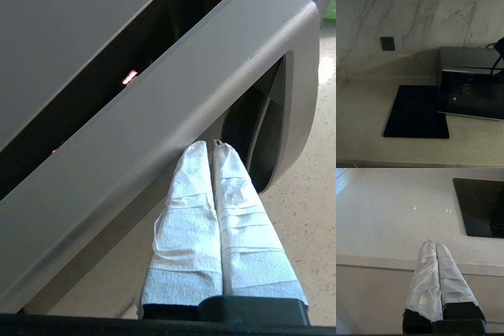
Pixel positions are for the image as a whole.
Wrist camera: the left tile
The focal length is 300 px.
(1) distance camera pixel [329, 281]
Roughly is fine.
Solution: 34cm
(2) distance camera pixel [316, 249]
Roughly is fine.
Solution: 35cm
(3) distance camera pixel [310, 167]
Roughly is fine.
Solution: 38cm
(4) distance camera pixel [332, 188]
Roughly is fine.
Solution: 37cm
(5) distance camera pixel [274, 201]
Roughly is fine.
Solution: 37cm
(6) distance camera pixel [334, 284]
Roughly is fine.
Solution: 33cm
